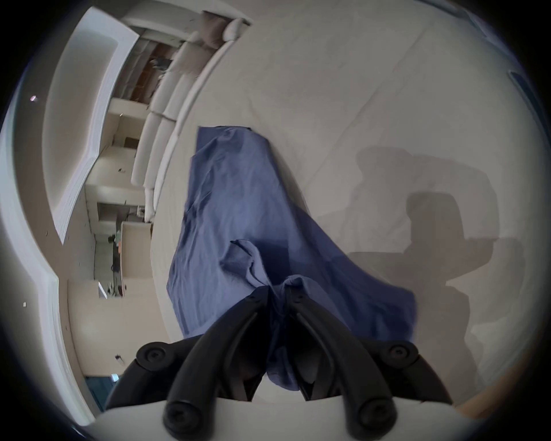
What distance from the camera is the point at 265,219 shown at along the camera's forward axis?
0.18 metres

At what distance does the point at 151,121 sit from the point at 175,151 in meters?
1.70

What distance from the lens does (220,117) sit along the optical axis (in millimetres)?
337

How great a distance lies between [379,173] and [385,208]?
0.104ft

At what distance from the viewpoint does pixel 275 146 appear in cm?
20.7

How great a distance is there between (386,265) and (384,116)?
140 millimetres

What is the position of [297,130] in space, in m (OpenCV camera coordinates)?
(0.027, -0.114, 0.185)

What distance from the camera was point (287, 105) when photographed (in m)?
0.20

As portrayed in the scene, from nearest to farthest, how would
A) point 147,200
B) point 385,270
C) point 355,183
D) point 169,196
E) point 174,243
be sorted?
point 385,270, point 355,183, point 174,243, point 169,196, point 147,200

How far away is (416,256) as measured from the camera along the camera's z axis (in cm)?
9.8

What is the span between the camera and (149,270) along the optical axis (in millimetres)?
2934

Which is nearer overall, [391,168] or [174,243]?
[391,168]

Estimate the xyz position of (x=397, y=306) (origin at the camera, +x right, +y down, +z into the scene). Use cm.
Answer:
(9.3, 6.5, 9.1)

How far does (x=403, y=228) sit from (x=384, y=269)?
38 millimetres

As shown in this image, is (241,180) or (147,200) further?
(147,200)

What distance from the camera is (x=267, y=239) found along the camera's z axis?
166mm

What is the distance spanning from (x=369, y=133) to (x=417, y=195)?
0.246 ft

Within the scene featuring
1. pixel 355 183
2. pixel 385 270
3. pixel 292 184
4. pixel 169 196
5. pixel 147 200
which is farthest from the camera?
pixel 147 200

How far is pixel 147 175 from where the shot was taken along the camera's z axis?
1.92 m

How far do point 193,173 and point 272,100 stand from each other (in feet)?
0.66

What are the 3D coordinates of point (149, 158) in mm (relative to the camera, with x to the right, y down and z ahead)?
(-1802, -889, 1784)

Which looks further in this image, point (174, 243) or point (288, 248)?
point (174, 243)

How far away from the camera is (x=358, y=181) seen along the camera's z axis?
0.450 ft
